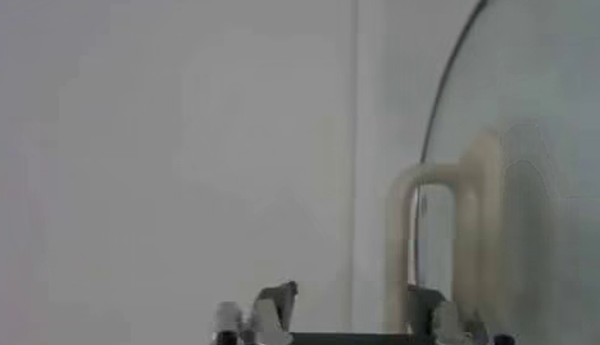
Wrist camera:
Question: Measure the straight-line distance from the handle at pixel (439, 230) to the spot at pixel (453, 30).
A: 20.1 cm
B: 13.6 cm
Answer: B: 13.6 cm

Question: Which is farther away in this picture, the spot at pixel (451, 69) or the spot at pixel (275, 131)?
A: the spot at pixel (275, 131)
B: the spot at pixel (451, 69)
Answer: A: the spot at pixel (275, 131)

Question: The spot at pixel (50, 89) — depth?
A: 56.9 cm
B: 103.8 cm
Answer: A: 56.9 cm

